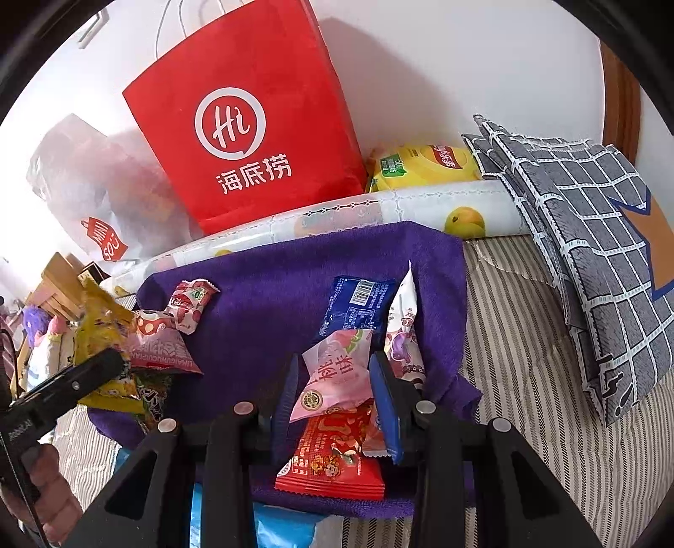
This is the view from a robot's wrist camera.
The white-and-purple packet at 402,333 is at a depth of 14 centimeters.
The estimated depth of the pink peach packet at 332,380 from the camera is 13 centimeters.
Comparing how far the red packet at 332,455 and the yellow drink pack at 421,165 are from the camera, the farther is the yellow drink pack.
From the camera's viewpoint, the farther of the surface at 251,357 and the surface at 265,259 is the surface at 265,259.
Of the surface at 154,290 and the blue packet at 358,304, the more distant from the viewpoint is the surface at 154,290.
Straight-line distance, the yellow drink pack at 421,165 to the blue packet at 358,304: 19 centimeters.
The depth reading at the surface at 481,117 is 19 centimeters.
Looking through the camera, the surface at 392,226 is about 21 centimeters away.
